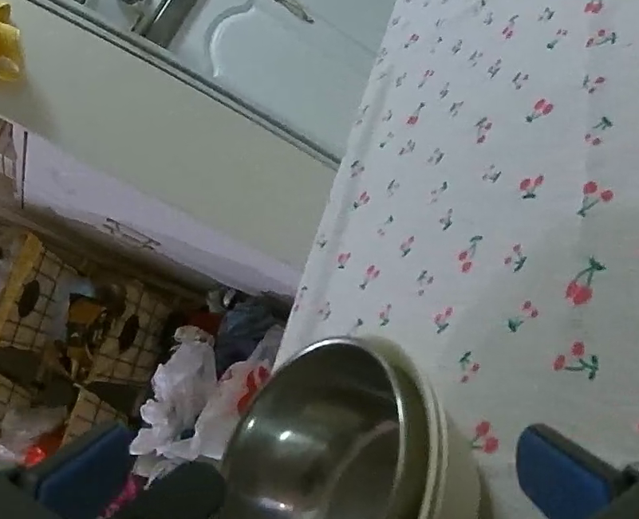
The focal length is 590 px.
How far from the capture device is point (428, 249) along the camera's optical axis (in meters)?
0.268

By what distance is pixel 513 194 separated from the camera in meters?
0.232

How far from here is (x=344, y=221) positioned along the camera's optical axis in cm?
36.2

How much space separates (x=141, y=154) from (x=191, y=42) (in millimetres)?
428

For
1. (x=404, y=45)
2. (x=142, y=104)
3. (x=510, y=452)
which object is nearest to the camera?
(x=510, y=452)

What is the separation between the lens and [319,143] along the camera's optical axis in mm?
1007

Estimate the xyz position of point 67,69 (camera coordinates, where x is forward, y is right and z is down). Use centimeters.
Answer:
(80.7, -37.6, -28.7)

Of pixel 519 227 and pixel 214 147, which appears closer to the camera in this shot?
pixel 519 227

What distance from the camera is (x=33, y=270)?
121.5cm

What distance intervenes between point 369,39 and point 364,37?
0.044 ft

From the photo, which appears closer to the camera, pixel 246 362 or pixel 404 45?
pixel 404 45

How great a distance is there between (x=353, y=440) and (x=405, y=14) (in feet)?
1.202

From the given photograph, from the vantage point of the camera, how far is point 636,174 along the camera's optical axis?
6.96 inches

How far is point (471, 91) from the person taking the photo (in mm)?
298

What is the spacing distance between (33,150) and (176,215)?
0.260 meters

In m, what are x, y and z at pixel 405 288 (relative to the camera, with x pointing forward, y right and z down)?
(0.271, 0.039, 0.013)

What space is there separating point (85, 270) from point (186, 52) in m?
0.534

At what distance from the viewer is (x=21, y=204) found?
1.280 meters

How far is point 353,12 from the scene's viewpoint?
1373mm

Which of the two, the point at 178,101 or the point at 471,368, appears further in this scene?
the point at 178,101

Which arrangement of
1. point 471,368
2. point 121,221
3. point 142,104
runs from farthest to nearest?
point 121,221, point 142,104, point 471,368

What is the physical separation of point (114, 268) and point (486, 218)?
120.8cm

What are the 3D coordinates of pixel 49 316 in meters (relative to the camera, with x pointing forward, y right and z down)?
(1.229, -0.601, 0.122)
